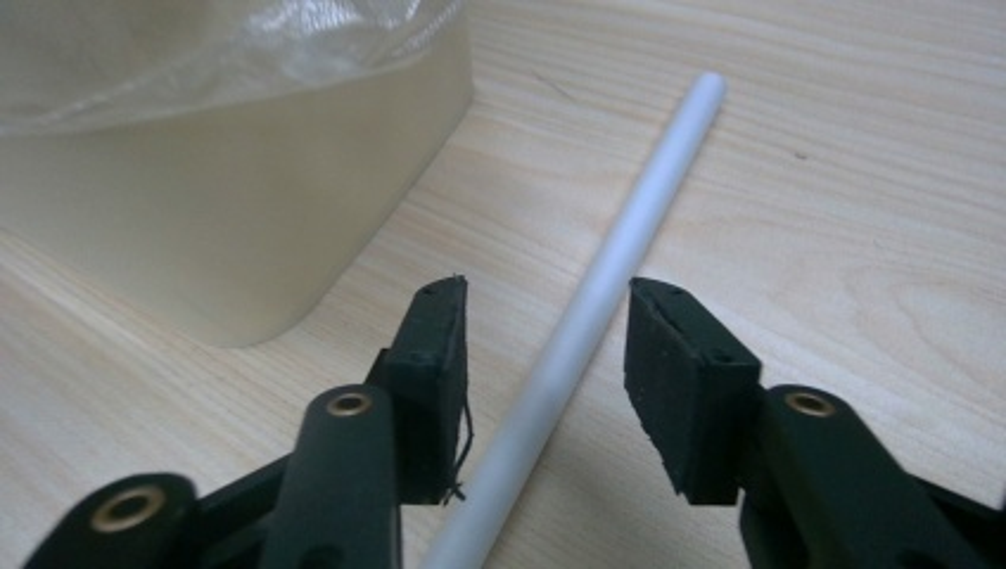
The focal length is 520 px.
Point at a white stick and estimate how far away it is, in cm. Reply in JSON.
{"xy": [463, 544], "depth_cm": 11.4}
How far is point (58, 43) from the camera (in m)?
0.071
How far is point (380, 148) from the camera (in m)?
0.151
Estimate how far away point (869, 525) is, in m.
0.049
